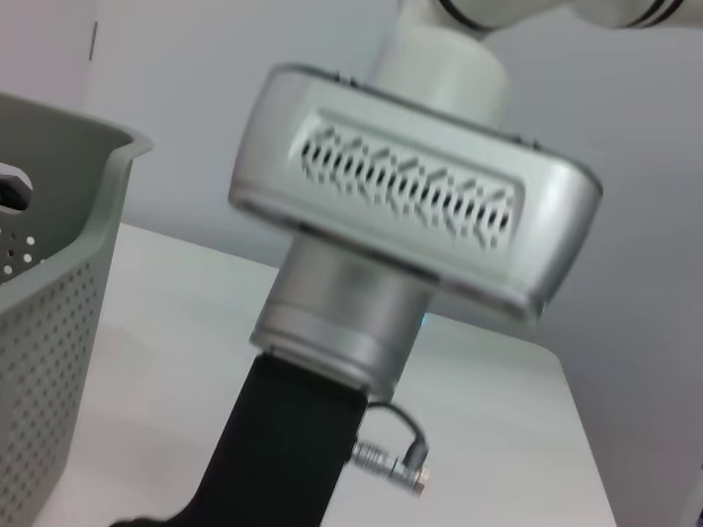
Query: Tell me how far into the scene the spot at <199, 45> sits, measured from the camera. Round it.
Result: It's about 89 cm away.
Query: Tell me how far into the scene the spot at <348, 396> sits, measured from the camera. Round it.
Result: It's about 30 cm away.
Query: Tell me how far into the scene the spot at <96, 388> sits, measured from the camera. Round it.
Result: It's about 56 cm away.
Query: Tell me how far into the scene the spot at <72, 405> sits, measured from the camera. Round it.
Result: It's about 41 cm away.
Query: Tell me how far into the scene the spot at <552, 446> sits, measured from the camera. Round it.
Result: It's about 67 cm away.
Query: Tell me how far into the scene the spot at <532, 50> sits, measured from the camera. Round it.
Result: It's about 85 cm away.
